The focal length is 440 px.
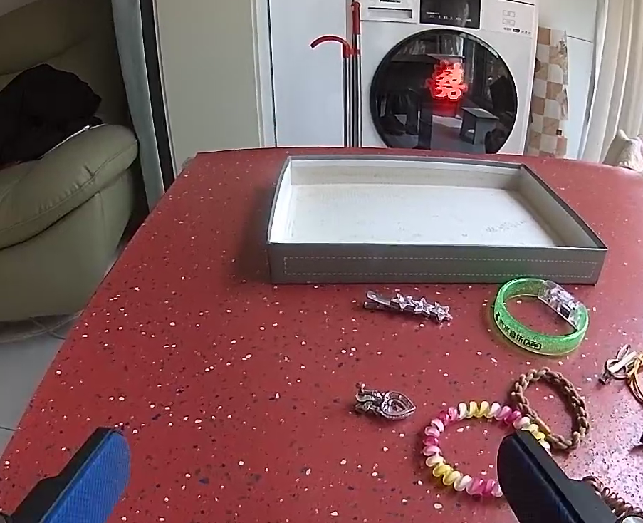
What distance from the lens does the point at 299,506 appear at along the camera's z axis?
0.185 meters

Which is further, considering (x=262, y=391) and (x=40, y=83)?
(x=40, y=83)

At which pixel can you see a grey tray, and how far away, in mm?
(435,267), 328 mm

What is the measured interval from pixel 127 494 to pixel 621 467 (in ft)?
0.893

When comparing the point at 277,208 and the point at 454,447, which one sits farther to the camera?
the point at 277,208

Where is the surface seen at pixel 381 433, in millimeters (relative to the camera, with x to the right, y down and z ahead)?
(33, 91, 221)

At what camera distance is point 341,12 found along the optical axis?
1.202 meters

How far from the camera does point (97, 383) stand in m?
0.255

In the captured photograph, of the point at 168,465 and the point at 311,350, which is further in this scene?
the point at 311,350

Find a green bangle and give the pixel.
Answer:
(540, 313)

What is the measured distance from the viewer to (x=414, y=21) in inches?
46.43

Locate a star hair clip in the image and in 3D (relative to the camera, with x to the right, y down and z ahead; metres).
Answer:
[408, 306], at (0.061, 0.031, 0.302)

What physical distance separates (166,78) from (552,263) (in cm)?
104.6

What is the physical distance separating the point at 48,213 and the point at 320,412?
2.909ft

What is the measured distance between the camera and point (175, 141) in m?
1.134

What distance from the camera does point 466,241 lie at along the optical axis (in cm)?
38.4

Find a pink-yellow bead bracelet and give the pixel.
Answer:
[471, 449]

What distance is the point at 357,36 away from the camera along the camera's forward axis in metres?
1.070

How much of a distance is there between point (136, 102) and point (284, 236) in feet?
3.047

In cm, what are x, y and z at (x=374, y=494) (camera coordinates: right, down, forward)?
(2.7, 11.1, 19.0)

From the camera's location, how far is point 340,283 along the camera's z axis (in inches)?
13.37

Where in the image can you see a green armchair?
(8,224)
